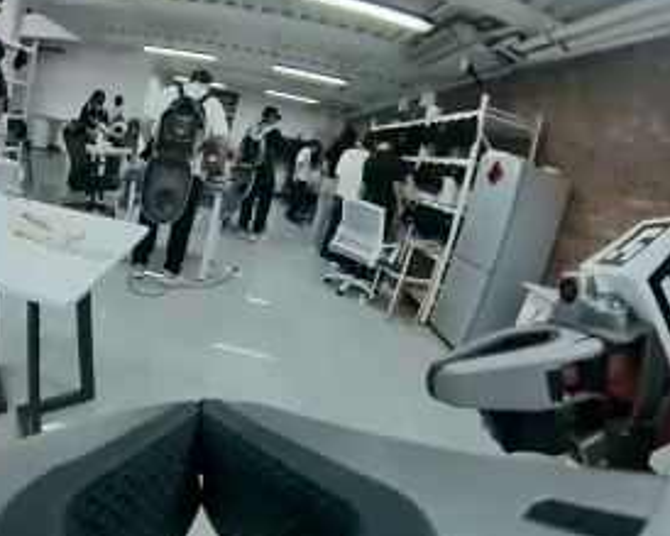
The offset in depth of point <204, 30> relative to point <412, 18> is 5.2ft.
The offset in depth of point <434, 57> relative to point <531, 81> is 2.1ft.
The offset in depth of point <370, 106> relative to point <248, 334> is 10.9ft.
From point <370, 106> to point <206, 243> it is 13.1ft.
From point <434, 57> to point <204, 30> it is 10.4ft.
